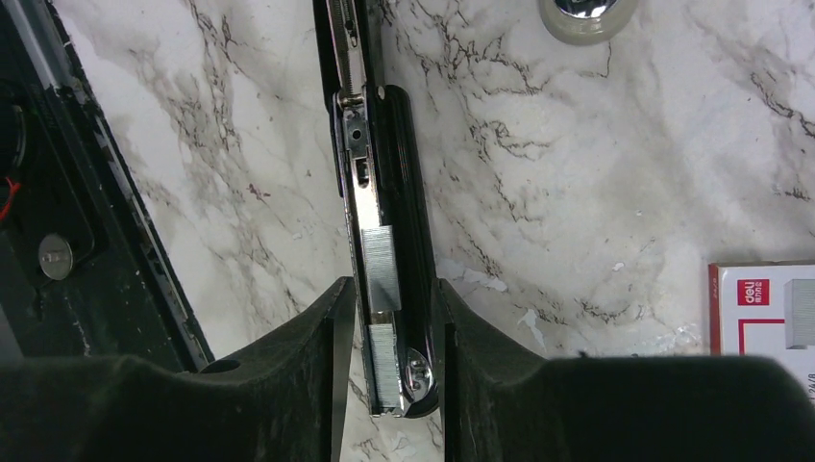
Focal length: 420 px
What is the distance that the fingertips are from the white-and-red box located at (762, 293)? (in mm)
136 millimeters.

